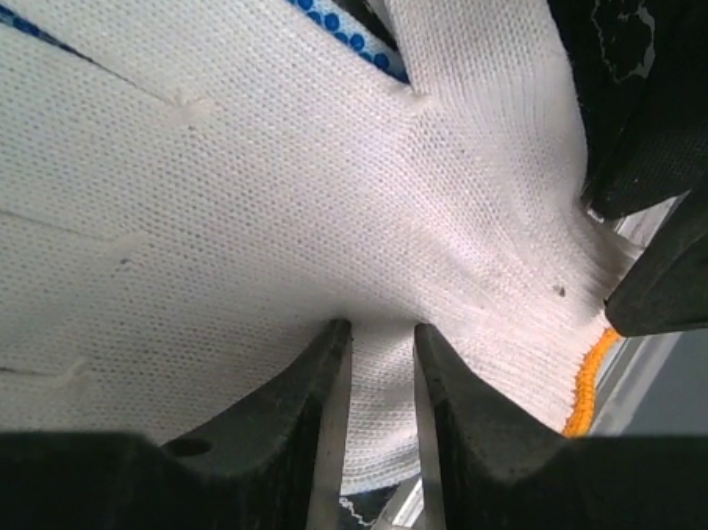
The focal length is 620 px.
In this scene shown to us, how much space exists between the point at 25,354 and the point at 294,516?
0.217 ft

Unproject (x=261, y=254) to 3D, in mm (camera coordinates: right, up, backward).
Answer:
(-19, 2, -125)

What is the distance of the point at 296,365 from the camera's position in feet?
0.368

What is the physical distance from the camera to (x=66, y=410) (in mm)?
116

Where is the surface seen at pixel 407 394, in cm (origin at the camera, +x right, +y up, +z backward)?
(1.4, -3.3, -15.5)

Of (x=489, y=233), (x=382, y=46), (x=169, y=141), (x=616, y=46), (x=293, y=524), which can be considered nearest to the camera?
(x=293, y=524)

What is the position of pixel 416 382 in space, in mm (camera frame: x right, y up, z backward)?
(14, -26, -138)

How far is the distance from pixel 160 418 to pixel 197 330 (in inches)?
0.77

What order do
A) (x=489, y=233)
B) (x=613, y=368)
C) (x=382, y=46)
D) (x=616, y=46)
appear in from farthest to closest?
(x=613, y=368) → (x=616, y=46) → (x=489, y=233) → (x=382, y=46)

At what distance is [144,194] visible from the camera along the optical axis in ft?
0.364

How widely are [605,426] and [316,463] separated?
0.606 ft

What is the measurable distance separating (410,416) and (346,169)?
67 millimetres

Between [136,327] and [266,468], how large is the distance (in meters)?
0.067

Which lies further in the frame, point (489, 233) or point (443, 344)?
point (489, 233)

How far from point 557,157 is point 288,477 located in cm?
11.5

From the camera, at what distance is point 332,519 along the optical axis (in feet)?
0.375

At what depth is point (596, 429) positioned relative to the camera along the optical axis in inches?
9.16

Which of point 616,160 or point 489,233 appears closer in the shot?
point 489,233

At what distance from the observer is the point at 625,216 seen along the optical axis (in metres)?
0.205

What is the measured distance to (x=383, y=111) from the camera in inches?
5.11

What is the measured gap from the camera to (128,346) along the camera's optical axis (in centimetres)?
11.9

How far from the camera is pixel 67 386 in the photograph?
11.5 cm

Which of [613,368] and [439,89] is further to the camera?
[613,368]
